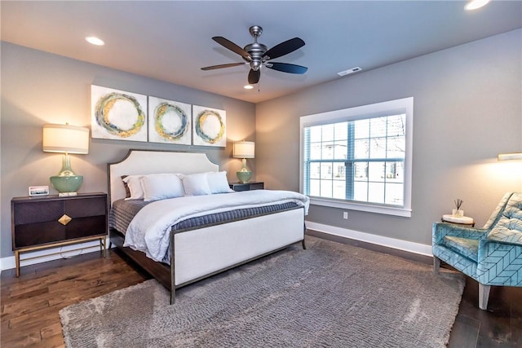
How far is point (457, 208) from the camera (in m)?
2.930
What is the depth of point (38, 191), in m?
3.061
